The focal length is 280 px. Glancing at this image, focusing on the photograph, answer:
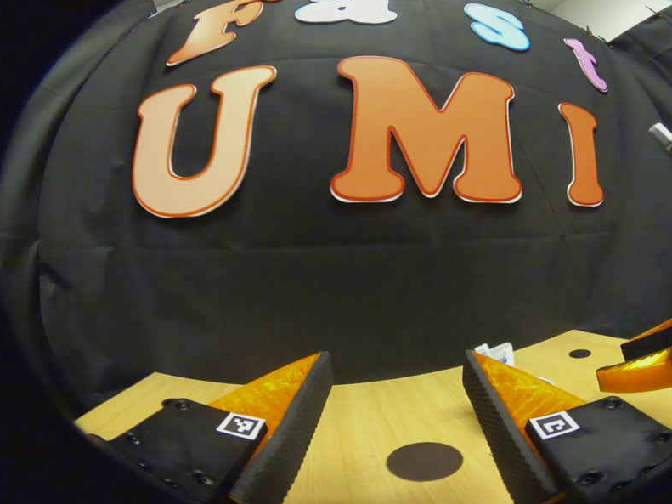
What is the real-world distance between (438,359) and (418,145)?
505 millimetres

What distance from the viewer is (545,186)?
0.477 m

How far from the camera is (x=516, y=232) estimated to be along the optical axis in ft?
1.606

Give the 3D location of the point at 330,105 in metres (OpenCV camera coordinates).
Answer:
(-0.023, -0.298, 0.431)

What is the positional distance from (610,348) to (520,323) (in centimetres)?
32.2

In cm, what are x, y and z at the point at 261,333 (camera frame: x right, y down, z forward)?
(-14.9, 17.4, 48.8)

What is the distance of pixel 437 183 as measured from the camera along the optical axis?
0.452 metres

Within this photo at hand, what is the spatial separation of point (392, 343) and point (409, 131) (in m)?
0.469

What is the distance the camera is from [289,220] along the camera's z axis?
18.04 inches

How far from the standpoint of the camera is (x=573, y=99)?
424 millimetres

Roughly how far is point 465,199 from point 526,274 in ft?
0.862

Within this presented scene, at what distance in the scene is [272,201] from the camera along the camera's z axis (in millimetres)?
452

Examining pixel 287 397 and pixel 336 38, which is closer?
pixel 287 397

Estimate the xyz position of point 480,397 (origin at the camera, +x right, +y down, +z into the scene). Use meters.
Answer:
(0.060, 0.077, 0.094)

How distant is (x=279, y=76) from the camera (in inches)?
16.55

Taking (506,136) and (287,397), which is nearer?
(287,397)

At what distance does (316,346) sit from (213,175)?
404 mm

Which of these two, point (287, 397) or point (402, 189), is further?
point (402, 189)

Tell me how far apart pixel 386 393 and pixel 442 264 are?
1.075 ft

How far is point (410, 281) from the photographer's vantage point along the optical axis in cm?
49.1

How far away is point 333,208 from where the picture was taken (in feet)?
1.502
